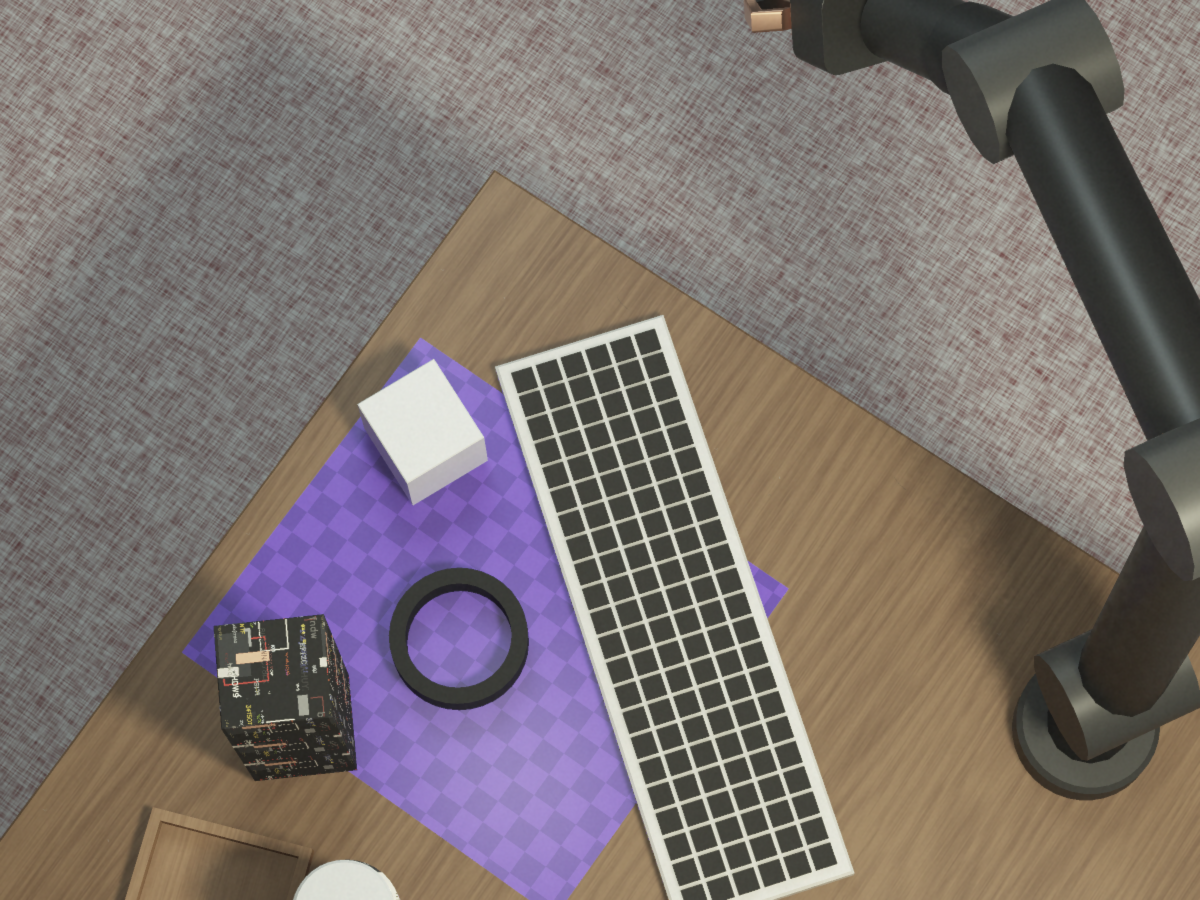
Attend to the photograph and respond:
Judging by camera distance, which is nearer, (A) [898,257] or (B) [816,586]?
(B) [816,586]

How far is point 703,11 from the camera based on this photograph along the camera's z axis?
3.170m

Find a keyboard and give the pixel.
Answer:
(672, 619)

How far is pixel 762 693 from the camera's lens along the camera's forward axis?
2341 millimetres

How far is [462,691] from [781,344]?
83.7 cm

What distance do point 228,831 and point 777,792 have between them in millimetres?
389

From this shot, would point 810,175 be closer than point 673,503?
No

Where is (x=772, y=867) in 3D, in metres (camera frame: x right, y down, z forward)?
(0.121, 0.293, 2.304)

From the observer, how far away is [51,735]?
9.793 feet

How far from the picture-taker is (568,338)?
242.9 cm

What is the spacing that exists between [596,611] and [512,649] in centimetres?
6.7

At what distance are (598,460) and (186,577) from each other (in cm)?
75.1

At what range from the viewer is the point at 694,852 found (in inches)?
90.97

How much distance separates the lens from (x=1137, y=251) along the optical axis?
5.986 ft

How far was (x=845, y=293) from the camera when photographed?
309.1cm

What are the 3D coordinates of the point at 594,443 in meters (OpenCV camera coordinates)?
(-0.004, -0.005, 2.389)

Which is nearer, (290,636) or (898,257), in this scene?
(290,636)

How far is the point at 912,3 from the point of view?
2.049 meters
